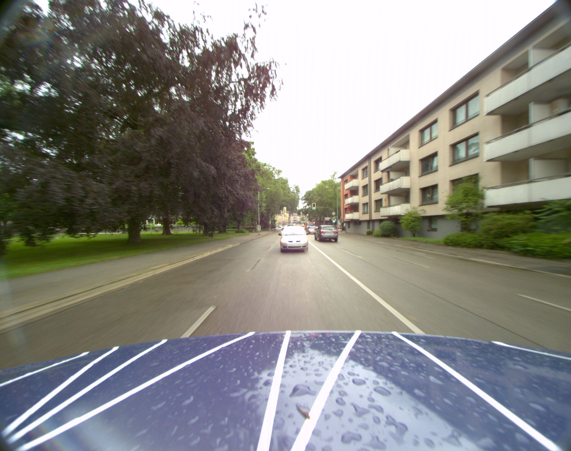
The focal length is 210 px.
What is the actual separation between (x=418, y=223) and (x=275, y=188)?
141 feet

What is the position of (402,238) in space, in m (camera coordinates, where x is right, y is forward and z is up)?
(11.90, 20.62, -1.31)

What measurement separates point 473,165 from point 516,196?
14.3 feet

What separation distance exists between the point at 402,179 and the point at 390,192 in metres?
3.09

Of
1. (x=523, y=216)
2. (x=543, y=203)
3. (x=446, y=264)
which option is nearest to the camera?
(x=446, y=264)

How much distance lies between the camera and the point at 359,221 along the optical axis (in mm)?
35579

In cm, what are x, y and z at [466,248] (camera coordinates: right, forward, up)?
(1139, 1275, -145)

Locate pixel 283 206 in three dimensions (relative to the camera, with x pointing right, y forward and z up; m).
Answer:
(-0.60, 63.20, 5.73)

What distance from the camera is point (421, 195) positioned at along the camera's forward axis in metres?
19.4

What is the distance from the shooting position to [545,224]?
34.1 ft

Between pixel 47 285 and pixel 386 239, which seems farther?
pixel 386 239

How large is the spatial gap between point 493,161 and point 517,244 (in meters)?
5.39

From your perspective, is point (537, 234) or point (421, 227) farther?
point (421, 227)

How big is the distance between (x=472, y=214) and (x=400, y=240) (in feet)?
25.1

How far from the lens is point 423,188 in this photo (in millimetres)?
19262

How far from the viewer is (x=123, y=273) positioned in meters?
7.18

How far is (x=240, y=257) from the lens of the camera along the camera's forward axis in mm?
11328

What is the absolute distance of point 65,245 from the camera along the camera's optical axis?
17.4 metres

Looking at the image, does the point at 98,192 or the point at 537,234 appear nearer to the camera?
the point at 98,192

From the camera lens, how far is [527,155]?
35.7ft

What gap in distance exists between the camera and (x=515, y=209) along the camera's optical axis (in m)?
11.5

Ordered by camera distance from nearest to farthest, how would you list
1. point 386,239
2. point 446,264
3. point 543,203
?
point 446,264 < point 543,203 < point 386,239

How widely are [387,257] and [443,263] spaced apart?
237 cm
